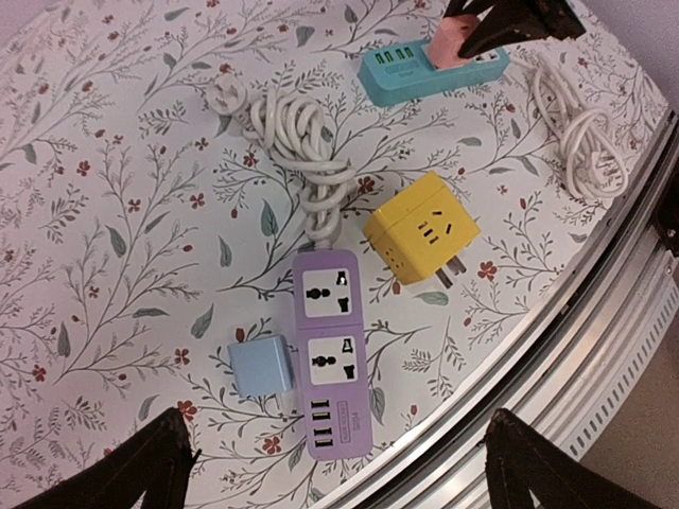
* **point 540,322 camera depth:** 30.1cm.
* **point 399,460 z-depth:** 27.2cm.
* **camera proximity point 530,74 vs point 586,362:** Point 586,362.
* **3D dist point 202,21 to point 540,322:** 47.3cm.
